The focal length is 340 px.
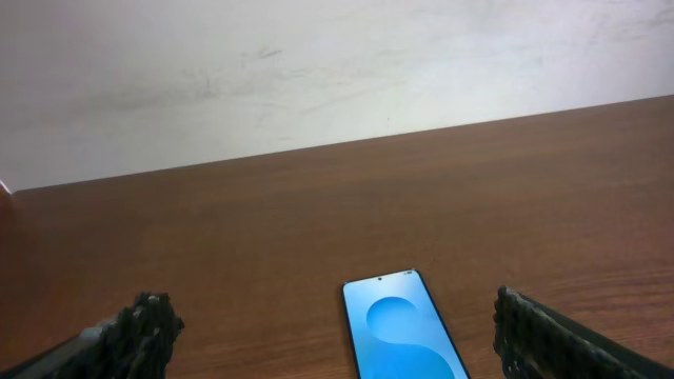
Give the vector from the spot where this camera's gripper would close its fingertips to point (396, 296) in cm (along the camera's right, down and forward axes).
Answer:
(5.3, 6.1, 20.8)

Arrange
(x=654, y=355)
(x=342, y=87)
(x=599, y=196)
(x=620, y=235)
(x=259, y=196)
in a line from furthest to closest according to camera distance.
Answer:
(x=342, y=87) → (x=259, y=196) → (x=599, y=196) → (x=620, y=235) → (x=654, y=355)

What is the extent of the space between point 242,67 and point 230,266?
1.090ft

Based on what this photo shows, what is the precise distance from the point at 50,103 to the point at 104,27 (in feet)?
0.538

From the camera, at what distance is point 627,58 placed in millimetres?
587

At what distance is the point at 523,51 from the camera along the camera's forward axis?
0.569 meters

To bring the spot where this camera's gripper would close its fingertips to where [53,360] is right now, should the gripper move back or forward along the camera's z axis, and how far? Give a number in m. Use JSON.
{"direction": "back", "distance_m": 0.035}

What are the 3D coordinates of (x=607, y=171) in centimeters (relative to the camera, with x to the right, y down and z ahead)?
(35.1, -2.5, 44.1)

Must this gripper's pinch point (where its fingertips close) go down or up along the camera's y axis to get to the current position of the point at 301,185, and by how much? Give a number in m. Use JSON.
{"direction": "up", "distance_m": 0.040}

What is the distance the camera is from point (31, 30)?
49.7cm

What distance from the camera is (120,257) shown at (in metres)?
0.408

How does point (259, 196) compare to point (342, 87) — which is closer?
point (259, 196)

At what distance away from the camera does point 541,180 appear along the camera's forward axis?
0.442 meters

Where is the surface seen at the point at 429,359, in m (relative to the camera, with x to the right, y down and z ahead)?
(0.067, 0.125, 0.250)

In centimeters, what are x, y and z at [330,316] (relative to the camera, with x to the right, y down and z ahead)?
(-0.6, 11.0, 29.9)

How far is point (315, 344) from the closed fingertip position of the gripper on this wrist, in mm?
203

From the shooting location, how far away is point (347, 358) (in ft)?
0.863

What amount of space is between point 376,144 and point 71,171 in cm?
55.1

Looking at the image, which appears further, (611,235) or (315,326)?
(611,235)

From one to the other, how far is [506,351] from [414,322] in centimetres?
19.7

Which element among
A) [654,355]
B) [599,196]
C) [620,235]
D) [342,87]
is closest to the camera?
[654,355]

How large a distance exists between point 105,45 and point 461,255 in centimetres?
58.2

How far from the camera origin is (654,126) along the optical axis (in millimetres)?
531

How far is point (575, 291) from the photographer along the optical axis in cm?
29.0

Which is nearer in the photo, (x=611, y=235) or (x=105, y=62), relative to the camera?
(x=611, y=235)

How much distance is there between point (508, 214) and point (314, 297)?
24.0 cm

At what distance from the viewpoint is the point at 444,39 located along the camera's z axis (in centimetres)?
55.0
